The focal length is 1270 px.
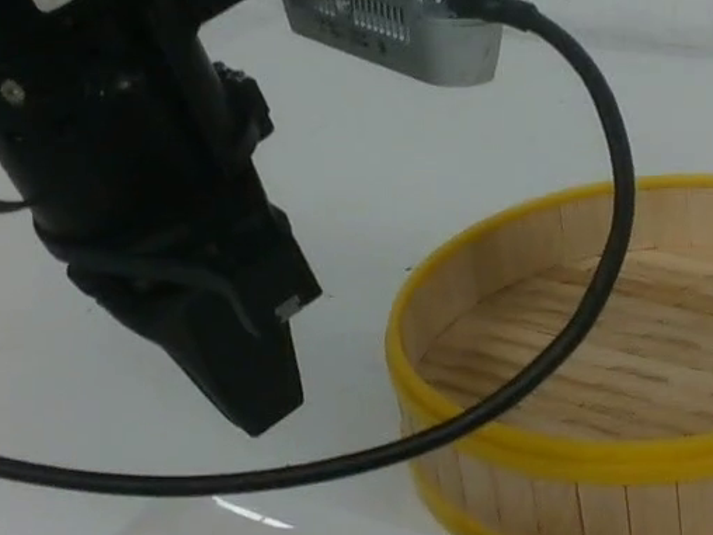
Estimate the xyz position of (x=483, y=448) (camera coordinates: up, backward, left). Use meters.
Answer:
(-0.066, -0.461, -0.046)

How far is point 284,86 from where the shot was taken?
1060mm

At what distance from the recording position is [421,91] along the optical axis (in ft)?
3.228

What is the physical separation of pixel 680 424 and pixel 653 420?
1.1cm

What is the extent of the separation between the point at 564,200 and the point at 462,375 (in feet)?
0.369

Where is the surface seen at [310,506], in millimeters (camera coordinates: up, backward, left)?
(-97, -518, 19)

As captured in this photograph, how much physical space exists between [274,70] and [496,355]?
57.7 centimetres

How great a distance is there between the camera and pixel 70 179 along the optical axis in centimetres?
34.0

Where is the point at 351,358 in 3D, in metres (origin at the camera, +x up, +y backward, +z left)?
(-0.047, -0.656, 0.003)

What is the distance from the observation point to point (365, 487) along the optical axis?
1.825 ft

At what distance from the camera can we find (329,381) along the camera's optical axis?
25.21 inches

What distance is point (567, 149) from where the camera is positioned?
2.738 feet

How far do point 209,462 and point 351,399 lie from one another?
74 mm

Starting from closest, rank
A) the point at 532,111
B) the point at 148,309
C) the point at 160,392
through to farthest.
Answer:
the point at 148,309 < the point at 160,392 < the point at 532,111

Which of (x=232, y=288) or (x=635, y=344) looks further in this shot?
(x=635, y=344)

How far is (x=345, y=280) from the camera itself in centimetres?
73.6

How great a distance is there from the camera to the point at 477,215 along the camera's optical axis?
774 mm

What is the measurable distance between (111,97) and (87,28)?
0.020 metres

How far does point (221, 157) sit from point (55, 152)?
1.73 inches

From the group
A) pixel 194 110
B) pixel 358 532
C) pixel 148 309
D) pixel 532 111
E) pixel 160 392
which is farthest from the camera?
pixel 532 111

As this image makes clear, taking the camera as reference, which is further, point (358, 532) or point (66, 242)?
point (358, 532)

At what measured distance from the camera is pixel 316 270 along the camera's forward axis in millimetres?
754

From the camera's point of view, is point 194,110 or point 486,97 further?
point 486,97
